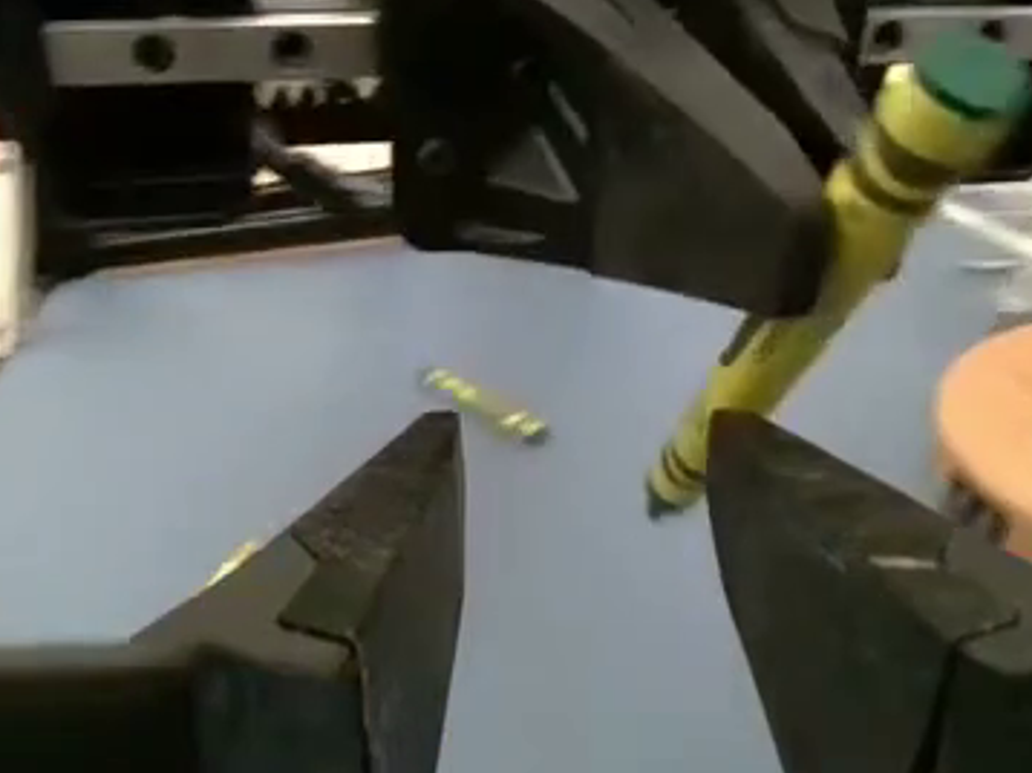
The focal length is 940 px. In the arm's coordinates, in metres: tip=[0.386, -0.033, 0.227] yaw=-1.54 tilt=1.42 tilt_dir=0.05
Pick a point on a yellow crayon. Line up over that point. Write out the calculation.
Yellow crayon: pixel (834, 292)
Spot straight below the gripper: below the image
Error right in the image ≈ 0.026 m
Error up in the image ≈ -0.009 m (as if seen from straight overhead; perspective puts the point's pixel above the landing spot)
Image right, in the arm's axes = (cos(yaw), sin(yaw)) = (cos(-1.54), sin(-1.54)) = (0.031, -1.000)
Image up, in the arm's axes = (-sin(yaw), cos(yaw)) = (1.000, 0.031)
Move = error right × image right + error up × image up = 0.026 × (0.031, -1.000) + (-0.009) × (1.000, 0.031) = (-0.008, -0.026) m
New position = tip + move = (0.386, -0.033) + (-0.008, -0.026) = (0.378, -0.059) m
Distance to move = √((-0.008)² + (-0.026)²) = 0.027 m
Lined up before the move (within 0.02 m)? 0.027 ≥ 0.02, so no
